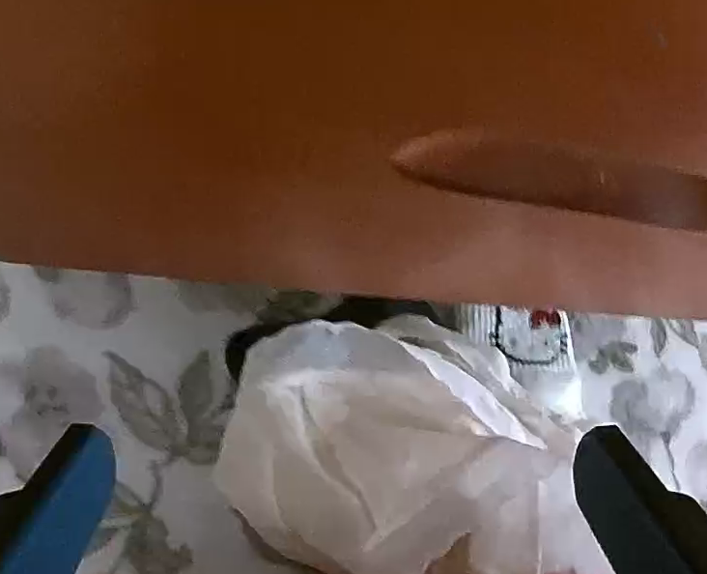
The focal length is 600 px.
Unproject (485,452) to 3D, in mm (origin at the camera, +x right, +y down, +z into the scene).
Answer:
(42, 53, 180)

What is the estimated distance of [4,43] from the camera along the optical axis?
0.267 ft

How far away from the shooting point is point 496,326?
1.013 feet

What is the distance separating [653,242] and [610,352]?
0.681ft

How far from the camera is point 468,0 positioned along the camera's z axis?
0.259 ft

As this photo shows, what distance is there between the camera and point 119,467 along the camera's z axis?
0.840ft

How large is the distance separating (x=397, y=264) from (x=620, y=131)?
0.237 feet

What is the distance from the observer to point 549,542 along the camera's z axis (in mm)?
178

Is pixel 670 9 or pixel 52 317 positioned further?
pixel 52 317

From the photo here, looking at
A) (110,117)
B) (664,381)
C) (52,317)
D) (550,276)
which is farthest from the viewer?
(664,381)

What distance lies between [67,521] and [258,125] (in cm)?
8.0

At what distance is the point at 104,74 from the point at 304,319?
0.219 metres

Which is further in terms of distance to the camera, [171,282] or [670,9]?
[171,282]

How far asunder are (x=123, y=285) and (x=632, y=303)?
0.237 meters

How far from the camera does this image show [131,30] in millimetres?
83

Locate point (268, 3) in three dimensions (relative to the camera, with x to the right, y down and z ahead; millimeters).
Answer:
(-12, -42, 80)

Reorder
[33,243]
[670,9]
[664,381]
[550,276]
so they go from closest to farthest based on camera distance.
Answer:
[670,9] < [33,243] < [550,276] < [664,381]

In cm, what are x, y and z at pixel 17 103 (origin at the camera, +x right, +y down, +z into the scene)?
(-6.4, -3.4, 9.6)

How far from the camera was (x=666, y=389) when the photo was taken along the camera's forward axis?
333mm

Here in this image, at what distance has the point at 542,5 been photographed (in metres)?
0.079

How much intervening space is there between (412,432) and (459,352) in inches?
2.32

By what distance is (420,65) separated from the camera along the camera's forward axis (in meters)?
0.092

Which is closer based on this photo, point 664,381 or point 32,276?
point 32,276
